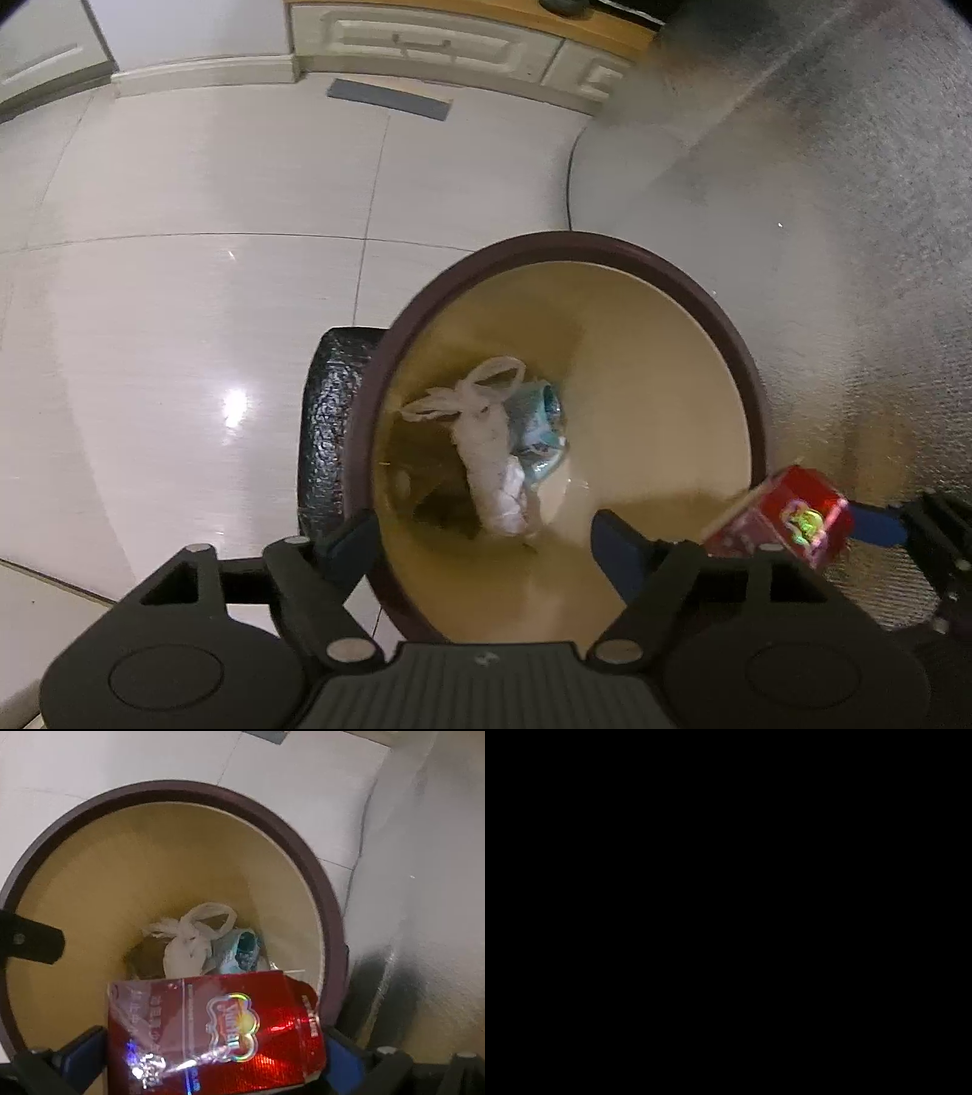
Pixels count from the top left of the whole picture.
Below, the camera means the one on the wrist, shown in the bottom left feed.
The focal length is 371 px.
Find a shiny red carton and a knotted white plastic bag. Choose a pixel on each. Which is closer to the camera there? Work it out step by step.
Shiny red carton: at (213, 1038), depth ≈ 11.9 cm
Knotted white plastic bag: at (188, 944), depth ≈ 42.7 cm
Compare the depths: 11.9 < 42.7
Closer to the camera: shiny red carton
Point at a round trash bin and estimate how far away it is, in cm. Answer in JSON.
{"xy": [158, 787], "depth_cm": 24.1}
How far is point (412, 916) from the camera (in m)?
0.304
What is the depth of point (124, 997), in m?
0.125
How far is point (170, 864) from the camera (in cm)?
33.6
